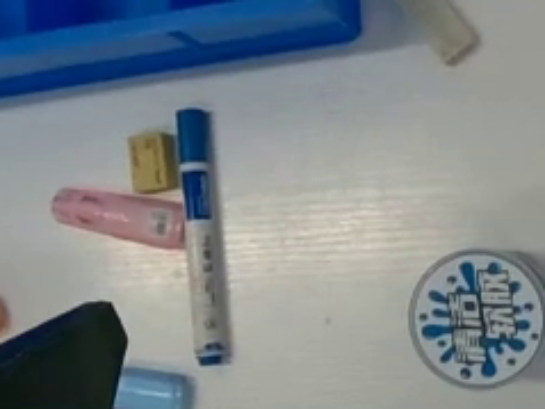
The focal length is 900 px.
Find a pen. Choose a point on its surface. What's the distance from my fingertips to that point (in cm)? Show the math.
Where the fingertips would meet: pixel (370, 328), depth ≈ 14.9 cm
Pen: pixel (194, 126), depth ≈ 50.3 cm
Forward = object depth − fingertip depth = 50.3 − 14.9 = 35.4 cm
Right of the fingertips ≈ -11.2 cm
Down from the fingertips ≈ -6.7 cm
Total distance = √(forward² + right² + down²) = √(35.4² + (-11.2)² + (-6.7)²) = 37.7 cm
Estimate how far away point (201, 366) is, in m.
0.499
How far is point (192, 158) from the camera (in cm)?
50.0
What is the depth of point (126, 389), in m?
0.501
